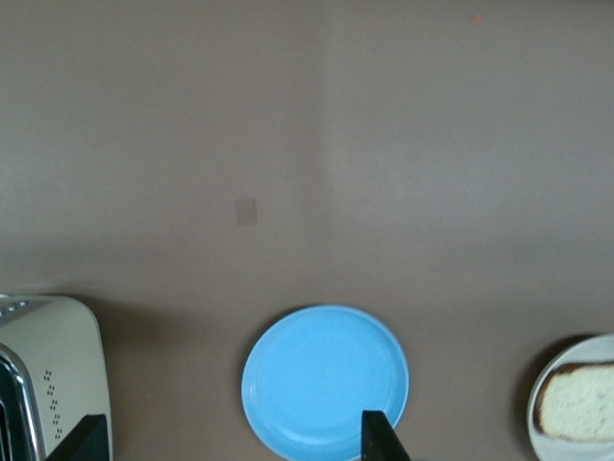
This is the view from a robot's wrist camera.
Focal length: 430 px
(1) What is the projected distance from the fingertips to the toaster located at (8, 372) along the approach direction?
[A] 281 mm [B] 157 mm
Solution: [B]
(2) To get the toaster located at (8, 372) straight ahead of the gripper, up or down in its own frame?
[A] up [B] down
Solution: [B]
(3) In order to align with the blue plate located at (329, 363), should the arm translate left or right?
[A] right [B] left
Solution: [A]
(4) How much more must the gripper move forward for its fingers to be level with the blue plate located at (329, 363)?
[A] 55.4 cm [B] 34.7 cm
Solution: [B]
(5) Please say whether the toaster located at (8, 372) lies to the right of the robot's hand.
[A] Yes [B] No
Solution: [B]
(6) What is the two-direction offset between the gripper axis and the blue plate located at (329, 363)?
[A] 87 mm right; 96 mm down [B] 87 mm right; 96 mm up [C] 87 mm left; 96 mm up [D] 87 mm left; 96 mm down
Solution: [A]
